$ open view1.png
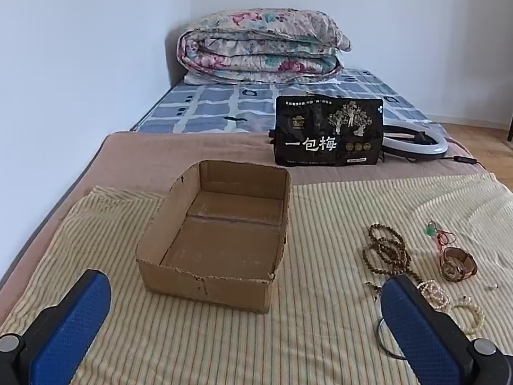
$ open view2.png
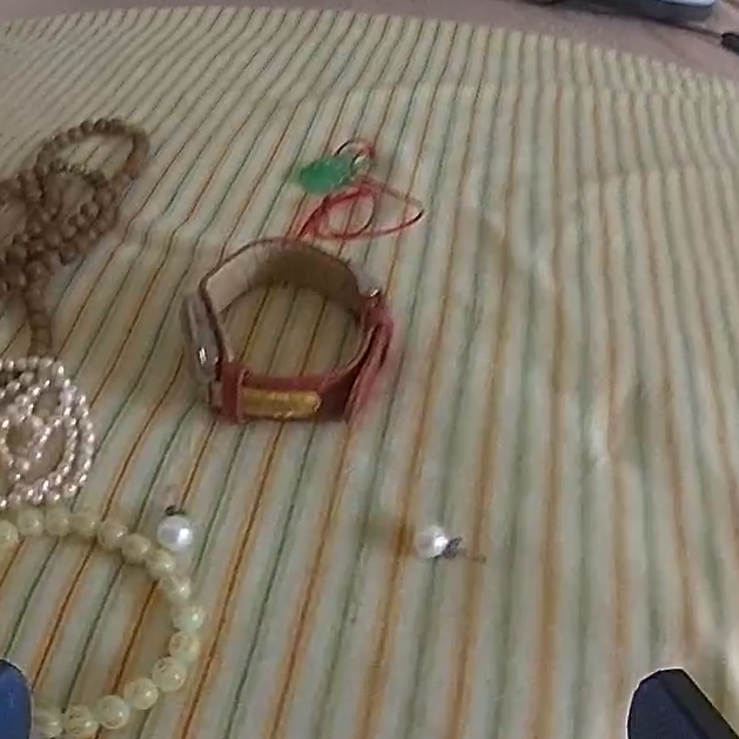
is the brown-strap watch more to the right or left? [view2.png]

left

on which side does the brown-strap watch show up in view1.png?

right

